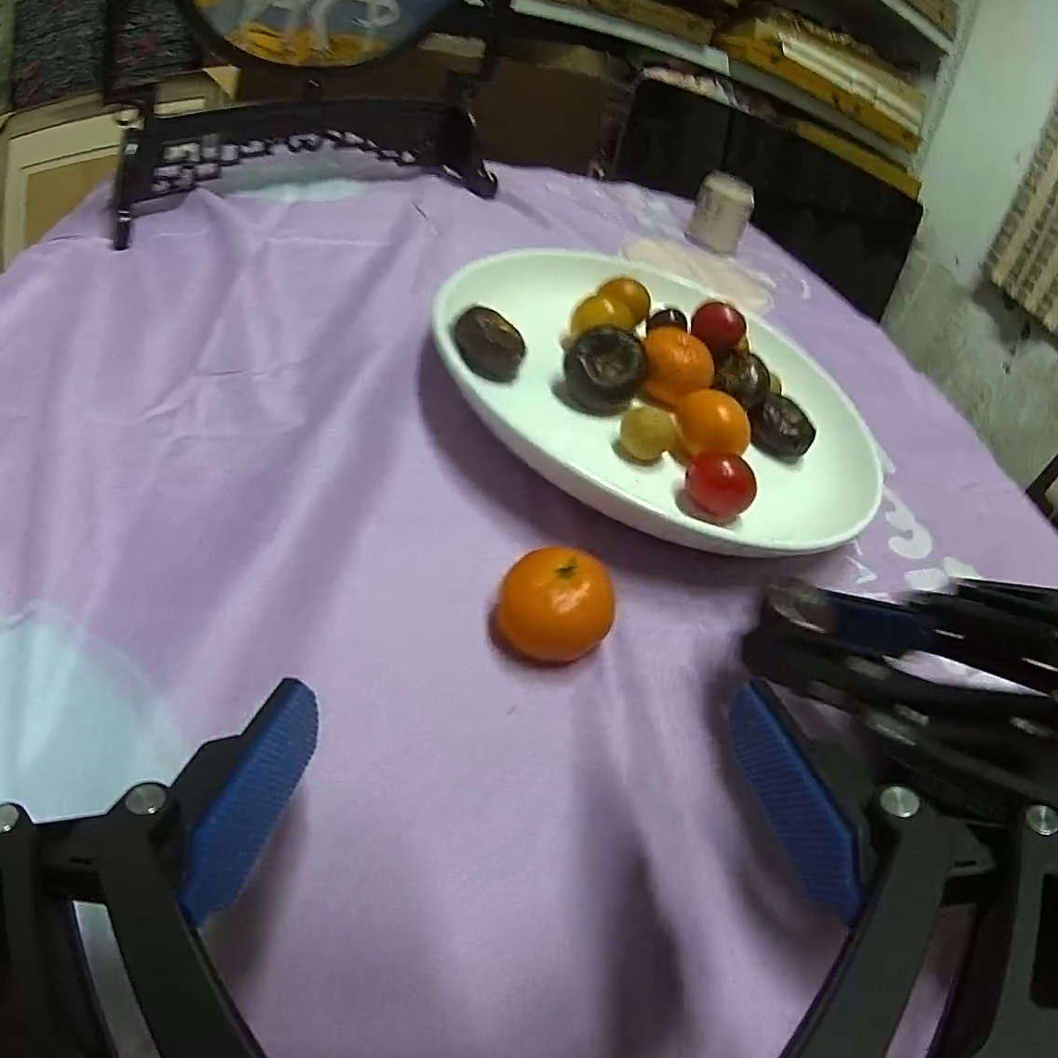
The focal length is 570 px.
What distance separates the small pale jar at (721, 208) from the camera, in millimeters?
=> 551 mm
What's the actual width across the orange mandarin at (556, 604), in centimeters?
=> 3.9 cm
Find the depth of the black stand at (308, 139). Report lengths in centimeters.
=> 43.9 cm
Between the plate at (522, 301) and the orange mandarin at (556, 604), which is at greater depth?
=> the plate
